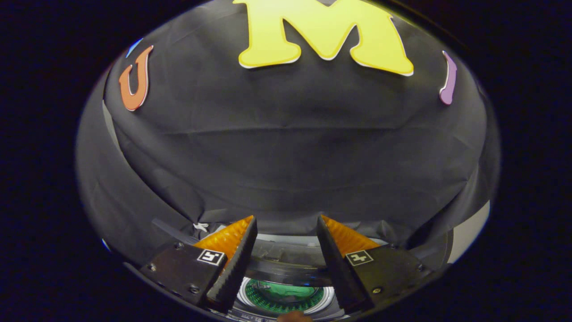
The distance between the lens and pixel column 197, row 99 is 11.0 inches.
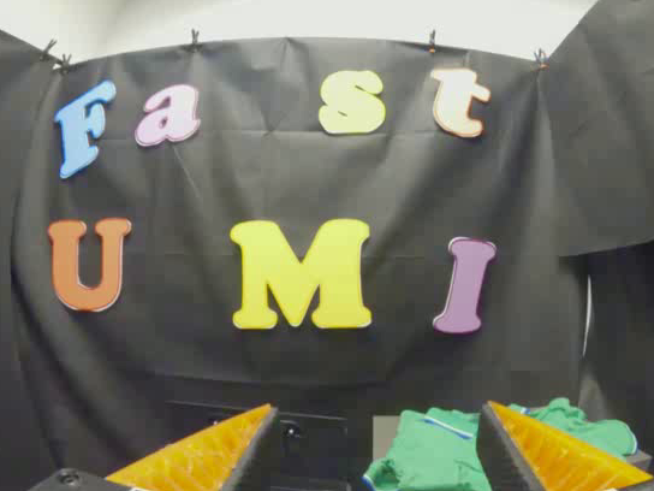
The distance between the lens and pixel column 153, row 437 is 38.0 inches.
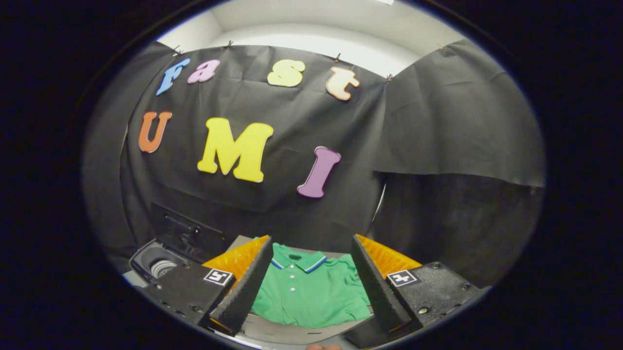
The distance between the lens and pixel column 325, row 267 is 13.7 inches.
